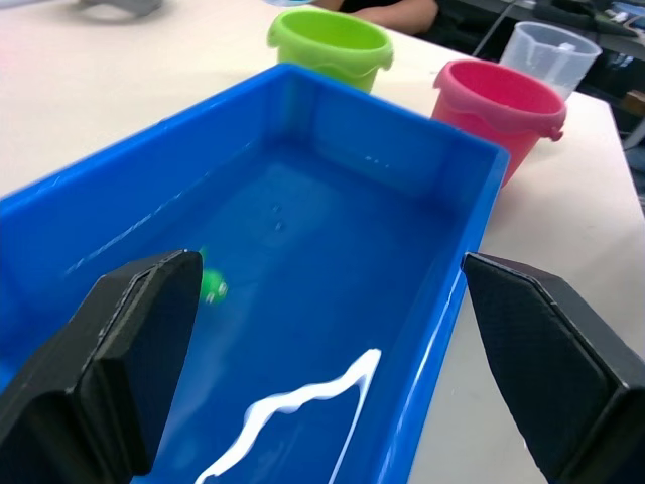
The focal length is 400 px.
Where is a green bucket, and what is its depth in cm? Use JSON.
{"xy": [359, 42], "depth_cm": 38.9}
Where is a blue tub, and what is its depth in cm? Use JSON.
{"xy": [337, 206], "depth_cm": 29.8}
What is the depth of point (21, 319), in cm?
17.9
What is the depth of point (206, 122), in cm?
24.1
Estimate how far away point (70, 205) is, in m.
0.181
